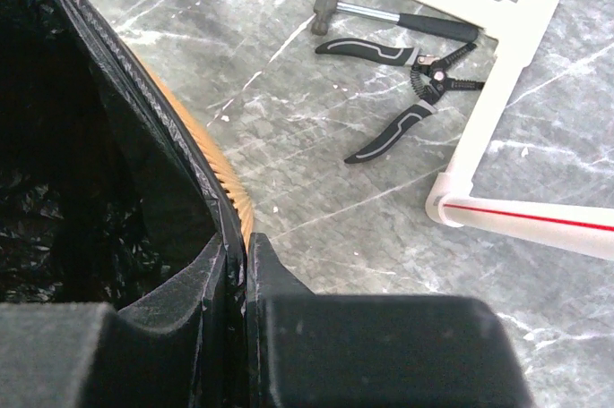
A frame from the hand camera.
With the gripper held still, toward which side of the image should the white pipe at x=587, y=231 be moved to come in line with it?
left
In this view, are the fingertips located to the right of the hammer at x=453, y=29? Answer yes or no.
no
Moving the white pipe at x=587, y=231 toward the hammer at x=453, y=29: up or down, as seen in the picture?
up
